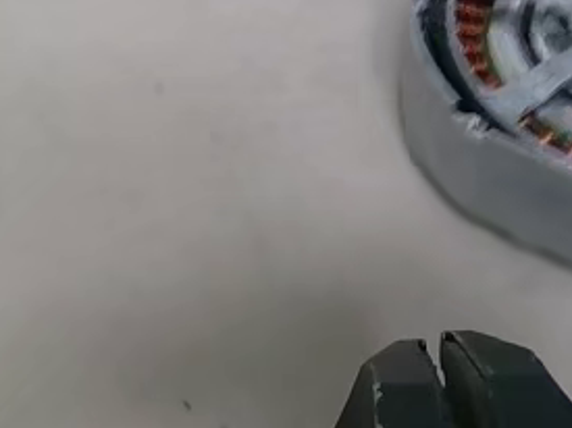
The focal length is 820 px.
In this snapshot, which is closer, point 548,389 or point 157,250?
point 548,389

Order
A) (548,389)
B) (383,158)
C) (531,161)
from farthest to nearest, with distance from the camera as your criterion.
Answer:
(383,158) → (531,161) → (548,389)

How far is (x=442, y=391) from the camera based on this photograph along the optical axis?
0.081 m

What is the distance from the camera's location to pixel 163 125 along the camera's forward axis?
0.171 meters

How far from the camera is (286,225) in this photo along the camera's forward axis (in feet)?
0.525

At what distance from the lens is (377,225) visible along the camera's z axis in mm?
162

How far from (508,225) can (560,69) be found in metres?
0.031

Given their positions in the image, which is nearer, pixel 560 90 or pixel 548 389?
pixel 548 389

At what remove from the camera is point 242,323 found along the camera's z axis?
5.82 inches

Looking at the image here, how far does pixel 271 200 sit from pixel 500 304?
0.159 ft

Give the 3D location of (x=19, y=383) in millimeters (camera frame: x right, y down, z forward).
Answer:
(-44, 28, 139)

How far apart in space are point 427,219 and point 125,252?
5.9 centimetres

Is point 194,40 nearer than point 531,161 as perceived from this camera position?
No

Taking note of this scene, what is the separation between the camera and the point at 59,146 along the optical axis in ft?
0.544

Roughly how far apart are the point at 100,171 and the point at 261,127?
0.110 ft

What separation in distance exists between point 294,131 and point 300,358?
51mm

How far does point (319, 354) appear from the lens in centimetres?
14.5

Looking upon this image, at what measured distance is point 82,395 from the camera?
13.9cm

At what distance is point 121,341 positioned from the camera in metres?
0.144

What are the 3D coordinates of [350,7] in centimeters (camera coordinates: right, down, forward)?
(1.5, -4.8, 19.4)

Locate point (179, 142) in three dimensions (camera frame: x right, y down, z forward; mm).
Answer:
(-21, -14, 169)

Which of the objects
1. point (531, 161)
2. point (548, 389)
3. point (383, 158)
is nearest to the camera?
point (548, 389)

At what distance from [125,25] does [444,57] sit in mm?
71
